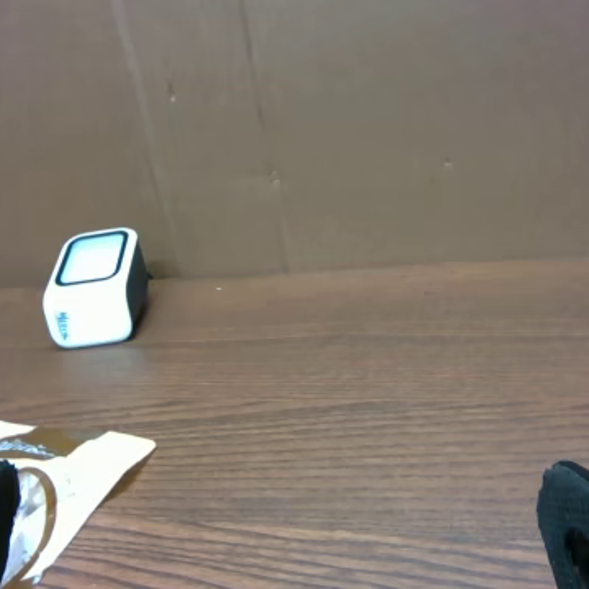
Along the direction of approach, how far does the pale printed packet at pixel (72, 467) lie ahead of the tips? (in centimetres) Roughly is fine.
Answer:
~23 cm
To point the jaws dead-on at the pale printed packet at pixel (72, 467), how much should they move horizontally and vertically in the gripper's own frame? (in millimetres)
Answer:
160 mm to the left, 208 mm down
